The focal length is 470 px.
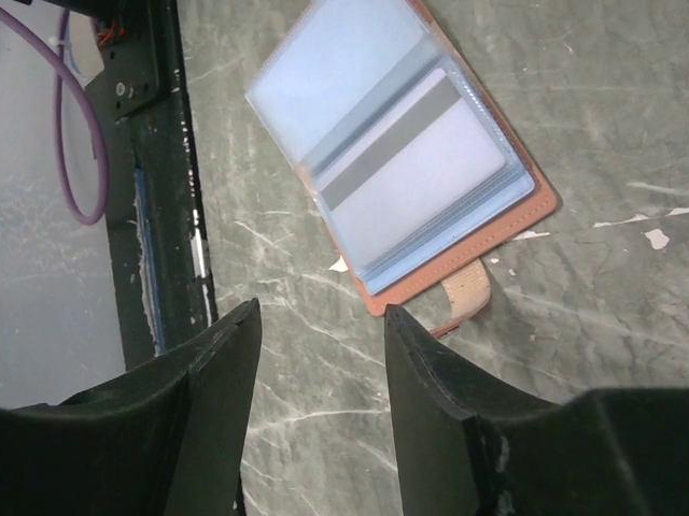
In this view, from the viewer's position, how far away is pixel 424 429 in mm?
78

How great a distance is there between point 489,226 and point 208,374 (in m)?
0.148

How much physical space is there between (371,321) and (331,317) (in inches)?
1.08

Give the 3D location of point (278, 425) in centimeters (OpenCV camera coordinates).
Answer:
(-4.2, 10.5, 29.3)

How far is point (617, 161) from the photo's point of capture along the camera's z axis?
0.582ft

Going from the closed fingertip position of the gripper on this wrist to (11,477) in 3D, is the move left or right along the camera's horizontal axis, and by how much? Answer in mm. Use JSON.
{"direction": "left", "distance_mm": 22}

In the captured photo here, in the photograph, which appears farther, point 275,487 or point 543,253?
point 275,487

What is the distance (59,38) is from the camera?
1.359ft

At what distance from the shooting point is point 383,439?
0.247 meters

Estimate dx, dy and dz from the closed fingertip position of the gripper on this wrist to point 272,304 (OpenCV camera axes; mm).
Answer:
(-36, 11, 140)

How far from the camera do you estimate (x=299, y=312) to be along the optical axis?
0.906 ft

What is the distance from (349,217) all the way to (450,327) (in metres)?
0.073

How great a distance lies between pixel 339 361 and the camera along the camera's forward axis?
261 mm

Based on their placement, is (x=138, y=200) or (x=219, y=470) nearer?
(x=219, y=470)

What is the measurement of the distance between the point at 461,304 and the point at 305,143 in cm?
11.4

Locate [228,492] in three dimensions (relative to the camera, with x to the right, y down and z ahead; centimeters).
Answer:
(-2.7, 5.4, 10.7)

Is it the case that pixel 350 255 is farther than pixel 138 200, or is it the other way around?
pixel 138 200

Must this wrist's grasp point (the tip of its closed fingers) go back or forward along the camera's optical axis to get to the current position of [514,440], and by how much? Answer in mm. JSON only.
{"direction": "back", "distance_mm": 105}

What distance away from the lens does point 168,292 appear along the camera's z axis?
352 mm

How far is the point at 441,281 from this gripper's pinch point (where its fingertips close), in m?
0.089

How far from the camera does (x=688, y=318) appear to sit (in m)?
0.168

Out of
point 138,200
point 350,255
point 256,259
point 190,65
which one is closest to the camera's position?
point 350,255

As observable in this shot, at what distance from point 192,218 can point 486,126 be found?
0.217 m

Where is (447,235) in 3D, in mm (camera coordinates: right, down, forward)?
(46, -10, 211)

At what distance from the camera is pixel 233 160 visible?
0.993 ft

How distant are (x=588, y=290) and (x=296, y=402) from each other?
0.574 ft

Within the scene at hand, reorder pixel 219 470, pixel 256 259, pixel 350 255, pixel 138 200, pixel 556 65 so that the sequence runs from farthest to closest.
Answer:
pixel 138 200, pixel 256 259, pixel 350 255, pixel 556 65, pixel 219 470
